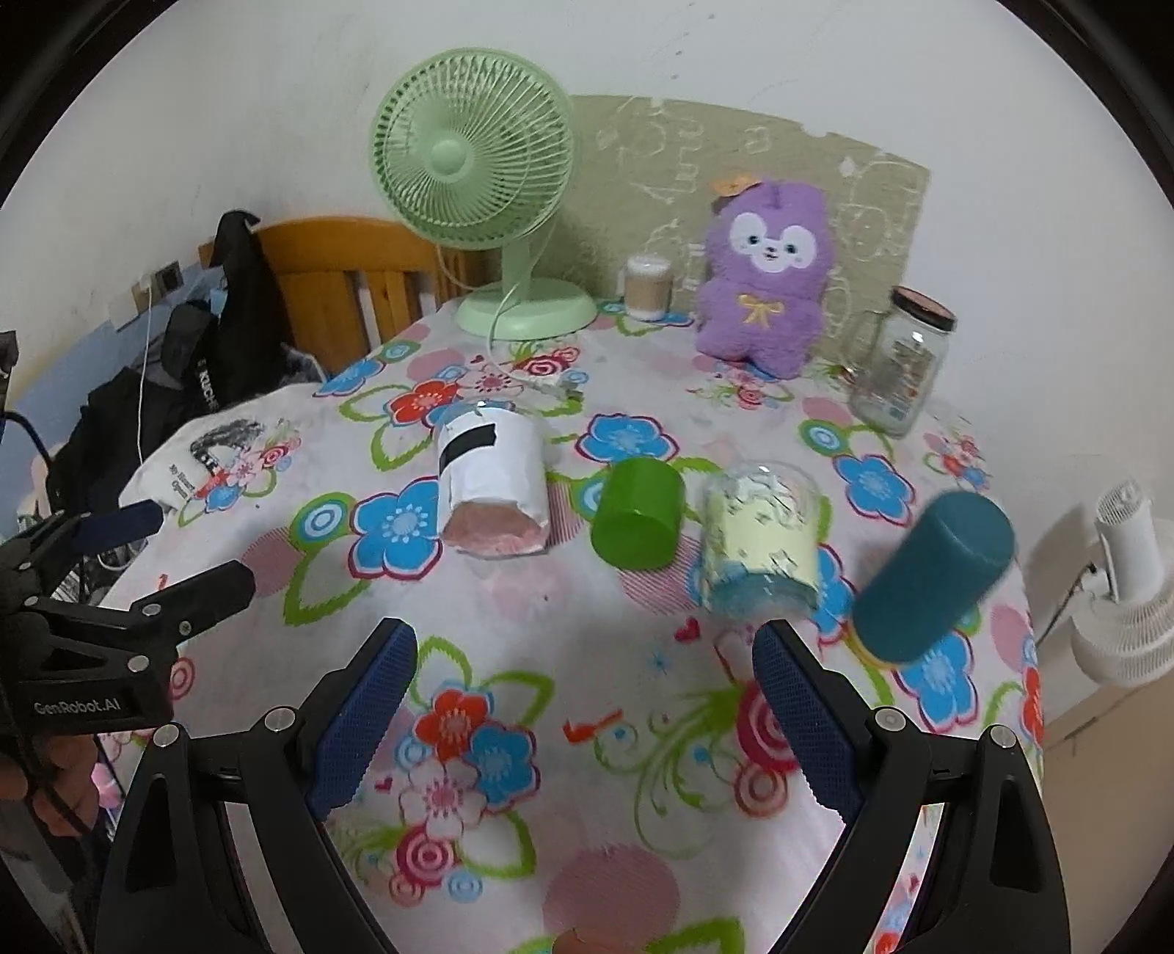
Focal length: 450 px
1. Would a coin placed midway between the green cup at column 642, row 501 and the tall teal cup at column 960, row 548 be on the left of the tall teal cup at column 960, row 548 in the photo?
Yes.
2. In a camera coordinate system whose z axis points into the scene, would the tall teal cup at column 960, row 548 sit at a higher z than the green cup at column 642, row 501?
No.
3. Starting your eye at the green cup at column 642, row 501 in the image and moving it to the tall teal cup at column 960, row 548, does your gaze move right or left?
Right.
4. Rebuilding this photo as paper cutout layers, should the tall teal cup at column 960, row 548 be placed behind the green cup at column 642, row 501?
No.
